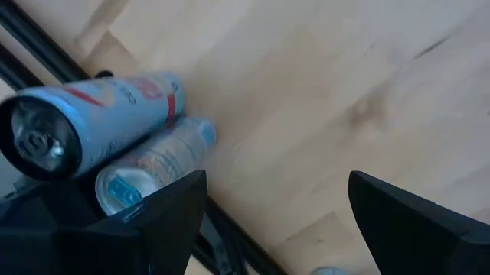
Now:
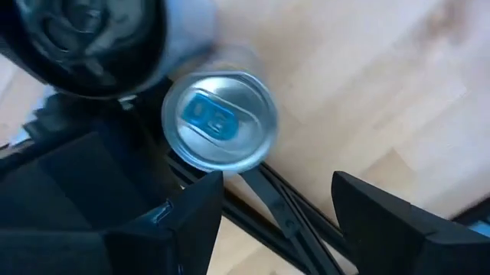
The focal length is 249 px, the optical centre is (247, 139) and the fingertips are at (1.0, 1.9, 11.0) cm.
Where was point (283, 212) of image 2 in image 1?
[221, 255]
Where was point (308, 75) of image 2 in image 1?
[254, 141]
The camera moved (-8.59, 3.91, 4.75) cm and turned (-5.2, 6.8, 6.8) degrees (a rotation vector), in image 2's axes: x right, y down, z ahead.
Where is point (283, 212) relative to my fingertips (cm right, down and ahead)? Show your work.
In image 1: (221, 255)
Lens distortion: small
Corrected for the turn = (221, 255) rotated by (5.2, -6.8, -6.8) degrees = (205, 234)
Shift in x = 205 - 283 = -78 px
Pixels from centre = 205 - 247 = -42 px
Depth = (focal length × move right - pixels from centre × move ahead) / shift = (249 × (-8.59) - (-42) × 4.75) / (-78) = (-2138.91 - (-199.5)) / (-78) = -1939.41 / (-78) = 24.9 cm
Right of the camera = (x - centre x) × depth / focal length = (283 - 247) × 24.9 / 249 = 3.6 cm
Down from the camera = (y - centre y) × depth / focal length = (212 - 139) × 24.9 / 249 = 7.3 cm
From the fingertips = (right, down, depth) - fingertips = (3.6, 7.3, 24.9) - (1.0, 1.9, 11.0) = (2.6, 5.4, 13.9) cm
Would closing now pinch that exact spot? no
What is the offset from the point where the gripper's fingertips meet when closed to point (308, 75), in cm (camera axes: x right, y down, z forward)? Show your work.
In image 1: (254, 141)
Lens distortion: small
Corrected for the turn = (254, 141) rotated by (5.2, -6.8, -6.8) degrees = (223, 119)
Shift in x = 223 - 308 = -85 px
Pixels from centre = 223 - 247 = -24 px
Depth = (focal length × move right - pixels from centre × move ahead) / shift = (249 × (-8.59) - (-24) × 4.75) / (-85) = (-2138.91 - (-114)) / (-85) = -2024.91 / (-85) = 23.8 cm
Right of the camera ≈ 5.9 cm
Down from the camera ≈ -6.3 cm
From the fingertips = (right, down, depth) - fingertips = (5.9, -6.3, 23.8) - (1.0, 1.9, 11.0) = (4.9, -8.2, 12.8) cm
Would closing now pinch that exact spot? no
